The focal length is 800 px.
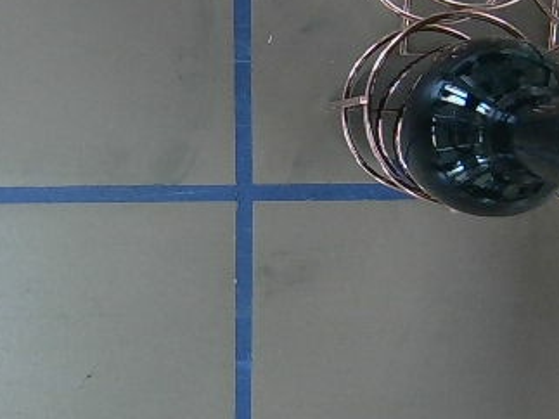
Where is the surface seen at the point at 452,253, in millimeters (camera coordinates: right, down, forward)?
(104, 26, 487)

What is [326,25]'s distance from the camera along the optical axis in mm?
464

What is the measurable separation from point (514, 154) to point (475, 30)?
0.218 metres

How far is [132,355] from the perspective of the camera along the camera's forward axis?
0.479 meters

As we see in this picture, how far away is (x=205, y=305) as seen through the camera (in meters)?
0.479

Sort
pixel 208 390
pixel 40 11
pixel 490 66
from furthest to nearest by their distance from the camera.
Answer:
pixel 208 390
pixel 40 11
pixel 490 66

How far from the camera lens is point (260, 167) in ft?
1.546

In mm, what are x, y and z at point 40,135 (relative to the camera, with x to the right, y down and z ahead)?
(-139, -43, 459)

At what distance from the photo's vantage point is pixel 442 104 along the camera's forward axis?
0.308m

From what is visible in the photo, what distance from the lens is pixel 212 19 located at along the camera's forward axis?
458 millimetres

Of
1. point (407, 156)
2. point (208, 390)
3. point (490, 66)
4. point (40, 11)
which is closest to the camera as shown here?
point (490, 66)

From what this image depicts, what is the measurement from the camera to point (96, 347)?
1.565 ft

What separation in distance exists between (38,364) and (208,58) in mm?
208

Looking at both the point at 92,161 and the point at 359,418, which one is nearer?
the point at 92,161

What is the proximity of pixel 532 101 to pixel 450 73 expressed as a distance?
3.9cm

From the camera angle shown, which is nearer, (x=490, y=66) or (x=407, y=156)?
(x=490, y=66)

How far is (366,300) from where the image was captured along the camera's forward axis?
0.486 m

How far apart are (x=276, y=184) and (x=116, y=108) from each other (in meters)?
0.103

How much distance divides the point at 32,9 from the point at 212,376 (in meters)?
0.240

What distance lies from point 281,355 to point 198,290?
6.4 cm

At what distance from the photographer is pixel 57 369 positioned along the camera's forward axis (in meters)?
0.477

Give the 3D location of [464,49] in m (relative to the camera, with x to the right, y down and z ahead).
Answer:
(0.072, -0.062, 0.311)

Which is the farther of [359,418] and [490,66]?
[359,418]
